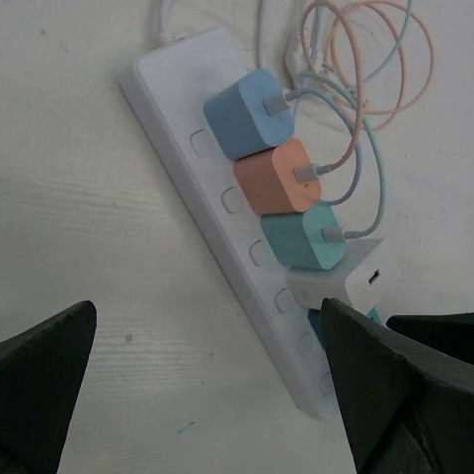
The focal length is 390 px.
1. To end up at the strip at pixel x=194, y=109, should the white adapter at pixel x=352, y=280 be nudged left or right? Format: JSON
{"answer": "left"}
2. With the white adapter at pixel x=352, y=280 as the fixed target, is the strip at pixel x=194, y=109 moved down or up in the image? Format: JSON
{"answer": "down"}
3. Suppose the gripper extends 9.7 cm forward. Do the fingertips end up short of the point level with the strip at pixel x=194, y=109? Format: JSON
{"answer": true}
